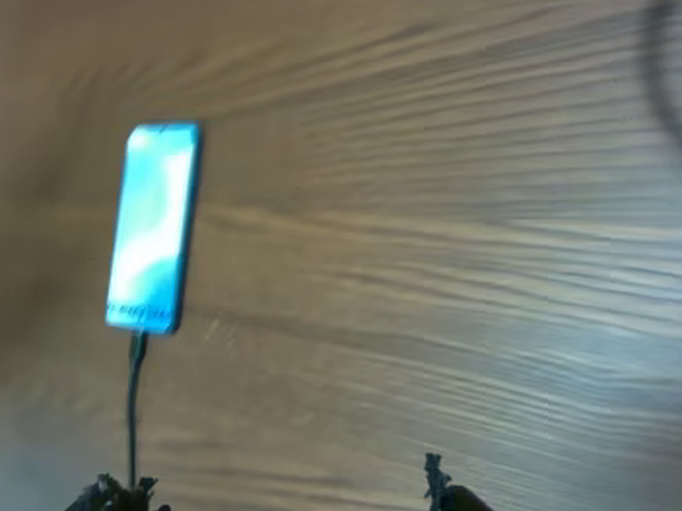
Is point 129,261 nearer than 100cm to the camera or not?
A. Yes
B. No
A.
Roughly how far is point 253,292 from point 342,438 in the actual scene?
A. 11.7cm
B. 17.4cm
A.
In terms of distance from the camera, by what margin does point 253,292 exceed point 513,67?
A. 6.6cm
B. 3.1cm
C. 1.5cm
A.
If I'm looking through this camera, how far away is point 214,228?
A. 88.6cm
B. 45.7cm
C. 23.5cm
B.
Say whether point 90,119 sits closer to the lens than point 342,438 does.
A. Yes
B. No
B.
